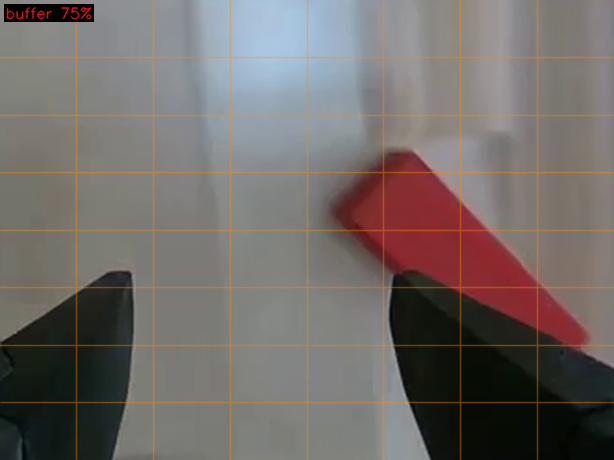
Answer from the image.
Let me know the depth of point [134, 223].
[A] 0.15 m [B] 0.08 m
A
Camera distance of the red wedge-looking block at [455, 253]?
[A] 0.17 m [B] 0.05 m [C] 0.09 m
A
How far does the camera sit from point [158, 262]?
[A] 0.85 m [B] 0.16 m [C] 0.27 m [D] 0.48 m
B
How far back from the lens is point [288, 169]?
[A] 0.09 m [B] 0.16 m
B
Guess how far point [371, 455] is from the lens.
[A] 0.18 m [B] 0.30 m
A
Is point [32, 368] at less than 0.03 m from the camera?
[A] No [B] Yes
A
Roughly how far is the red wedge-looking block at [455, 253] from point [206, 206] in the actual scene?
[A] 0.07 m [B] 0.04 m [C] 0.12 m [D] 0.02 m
A
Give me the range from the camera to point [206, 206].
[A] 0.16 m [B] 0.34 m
A
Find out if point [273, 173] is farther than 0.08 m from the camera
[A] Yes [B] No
A
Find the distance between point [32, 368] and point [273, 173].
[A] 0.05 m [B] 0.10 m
B
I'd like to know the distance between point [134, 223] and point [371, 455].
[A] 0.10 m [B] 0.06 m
A
